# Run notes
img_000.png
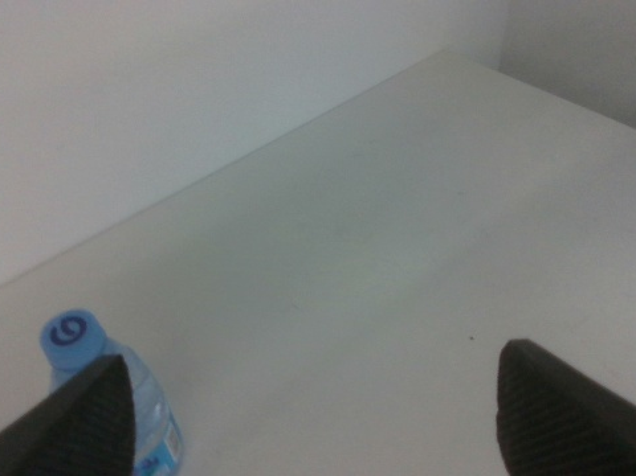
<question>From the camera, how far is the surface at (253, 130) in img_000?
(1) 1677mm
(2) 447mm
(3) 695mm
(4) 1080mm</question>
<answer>(3)</answer>
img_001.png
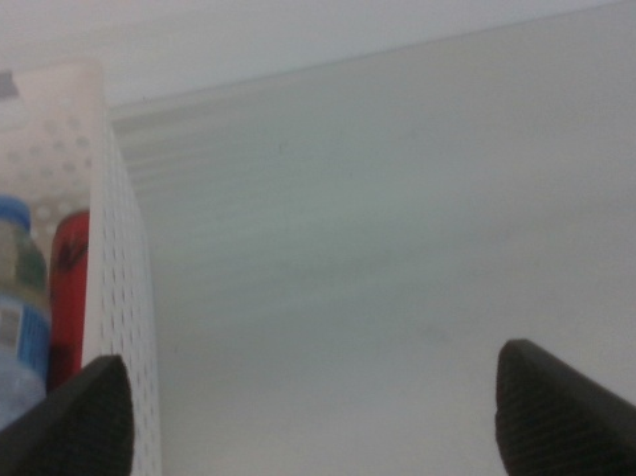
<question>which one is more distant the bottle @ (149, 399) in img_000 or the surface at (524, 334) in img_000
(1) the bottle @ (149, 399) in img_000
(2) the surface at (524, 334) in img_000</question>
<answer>(2)</answer>
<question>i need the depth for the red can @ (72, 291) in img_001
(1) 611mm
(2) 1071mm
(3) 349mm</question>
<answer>(3)</answer>
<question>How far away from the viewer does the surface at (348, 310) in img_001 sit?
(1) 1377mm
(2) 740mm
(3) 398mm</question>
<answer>(3)</answer>
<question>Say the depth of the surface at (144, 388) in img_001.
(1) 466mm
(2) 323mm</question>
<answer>(2)</answer>
